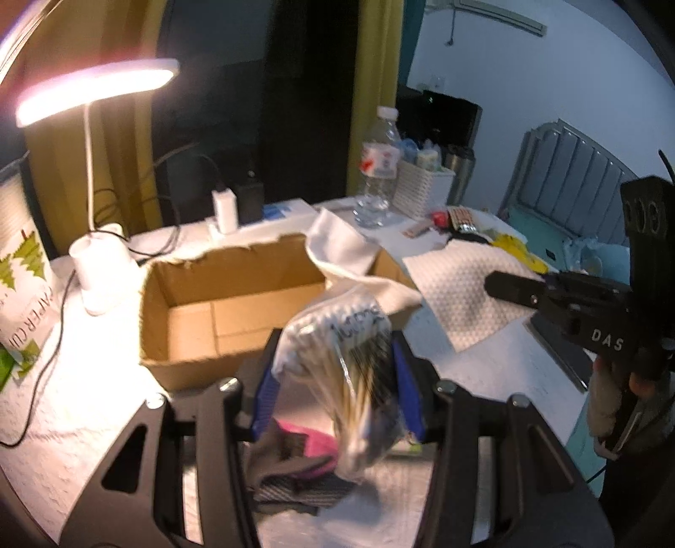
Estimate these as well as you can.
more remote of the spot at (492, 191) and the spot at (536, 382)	the spot at (492, 191)
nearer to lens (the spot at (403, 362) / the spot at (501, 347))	the spot at (403, 362)
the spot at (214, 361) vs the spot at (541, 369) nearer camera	the spot at (214, 361)
